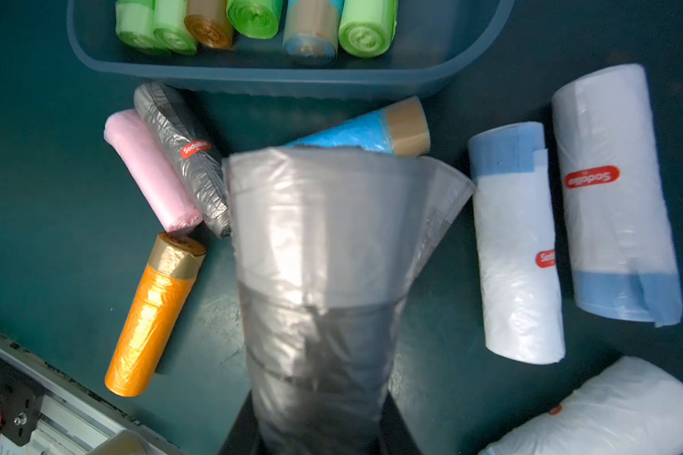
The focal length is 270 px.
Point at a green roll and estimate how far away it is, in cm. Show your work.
Location: (369, 17)
Edges: (339, 28), (395, 28)
Size in pixels = 395 - 339 = 56 px
True size: about 4.4 cm
Depth = focal length * true size / size in pixels = 270 * 4.4 / 56 = 21.2 cm
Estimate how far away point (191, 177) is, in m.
0.239
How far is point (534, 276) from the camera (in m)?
0.174
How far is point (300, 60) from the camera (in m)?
0.248
